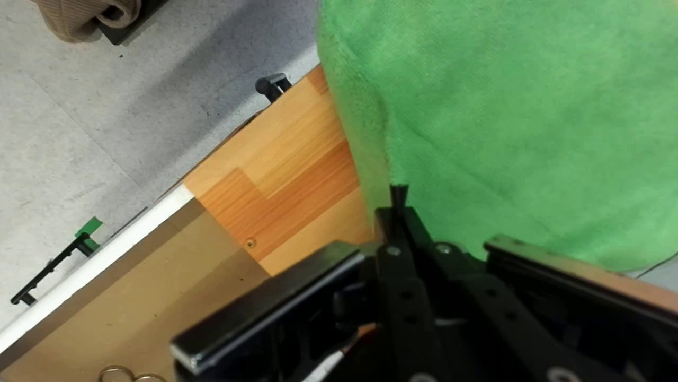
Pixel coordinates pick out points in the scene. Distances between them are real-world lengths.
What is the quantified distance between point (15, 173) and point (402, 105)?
0.963 meters

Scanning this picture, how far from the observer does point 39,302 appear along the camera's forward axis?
1.013 ft

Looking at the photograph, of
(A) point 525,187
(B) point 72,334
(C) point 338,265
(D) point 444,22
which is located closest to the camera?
(C) point 338,265

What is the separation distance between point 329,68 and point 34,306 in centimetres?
30.1

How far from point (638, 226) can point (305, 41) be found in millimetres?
661

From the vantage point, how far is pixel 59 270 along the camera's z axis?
0.814 metres

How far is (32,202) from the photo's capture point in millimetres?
872

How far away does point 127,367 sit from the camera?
0.423m

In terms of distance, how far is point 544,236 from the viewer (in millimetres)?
271

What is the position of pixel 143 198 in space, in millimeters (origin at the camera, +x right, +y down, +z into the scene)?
(-442, 15, 877)

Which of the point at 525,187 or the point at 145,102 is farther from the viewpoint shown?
the point at 145,102

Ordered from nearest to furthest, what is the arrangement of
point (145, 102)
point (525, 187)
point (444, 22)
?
point (444, 22), point (525, 187), point (145, 102)

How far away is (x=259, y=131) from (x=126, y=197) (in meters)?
0.756

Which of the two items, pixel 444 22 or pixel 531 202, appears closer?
pixel 444 22

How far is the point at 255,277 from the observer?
1.290ft

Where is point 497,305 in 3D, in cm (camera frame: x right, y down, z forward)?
(3.7, 2.7, 9.2)

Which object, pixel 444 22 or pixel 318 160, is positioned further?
pixel 318 160

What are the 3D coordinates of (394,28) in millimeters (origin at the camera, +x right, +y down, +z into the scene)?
(32, -97, 231)

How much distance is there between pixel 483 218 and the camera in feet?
0.864

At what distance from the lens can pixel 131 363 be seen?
16.59 inches

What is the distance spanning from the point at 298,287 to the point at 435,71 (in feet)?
0.590

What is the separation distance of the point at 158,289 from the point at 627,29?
43.9 cm

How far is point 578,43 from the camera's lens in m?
0.240
